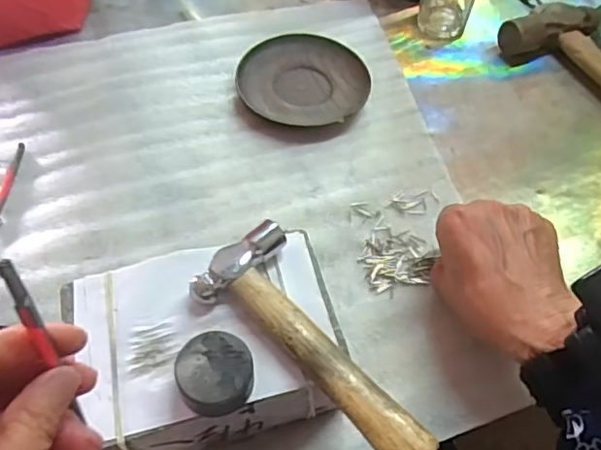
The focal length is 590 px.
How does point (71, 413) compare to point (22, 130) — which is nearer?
point (71, 413)

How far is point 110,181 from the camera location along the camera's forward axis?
1.481 ft

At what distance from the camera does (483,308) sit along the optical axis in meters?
0.331

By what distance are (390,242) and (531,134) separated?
18.5cm

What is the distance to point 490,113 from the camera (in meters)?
0.529

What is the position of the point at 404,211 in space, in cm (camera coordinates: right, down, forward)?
(7.9, -1.0, 45.0)

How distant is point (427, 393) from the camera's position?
0.365 meters

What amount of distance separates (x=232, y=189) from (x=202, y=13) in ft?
0.779

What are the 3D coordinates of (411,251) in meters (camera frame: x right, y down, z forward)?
(0.080, 0.019, 0.429)

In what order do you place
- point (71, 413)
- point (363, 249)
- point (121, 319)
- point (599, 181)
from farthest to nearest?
point (599, 181) → point (363, 249) → point (121, 319) → point (71, 413)

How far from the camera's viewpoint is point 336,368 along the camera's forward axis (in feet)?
0.974

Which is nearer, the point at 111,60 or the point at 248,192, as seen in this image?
the point at 248,192

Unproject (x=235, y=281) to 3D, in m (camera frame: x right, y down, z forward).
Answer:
(-0.036, 0.031, 0.325)

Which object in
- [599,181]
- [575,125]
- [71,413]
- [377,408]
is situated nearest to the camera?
[71,413]

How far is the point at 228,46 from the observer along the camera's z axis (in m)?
0.560

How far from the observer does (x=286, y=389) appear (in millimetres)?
306

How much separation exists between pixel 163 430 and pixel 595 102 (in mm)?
464

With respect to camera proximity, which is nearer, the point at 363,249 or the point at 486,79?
the point at 363,249

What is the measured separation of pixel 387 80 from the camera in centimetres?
53.0

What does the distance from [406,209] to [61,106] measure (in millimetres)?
300

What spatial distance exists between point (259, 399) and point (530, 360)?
5.59 inches

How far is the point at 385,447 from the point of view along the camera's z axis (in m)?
0.279

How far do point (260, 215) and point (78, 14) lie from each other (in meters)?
0.298
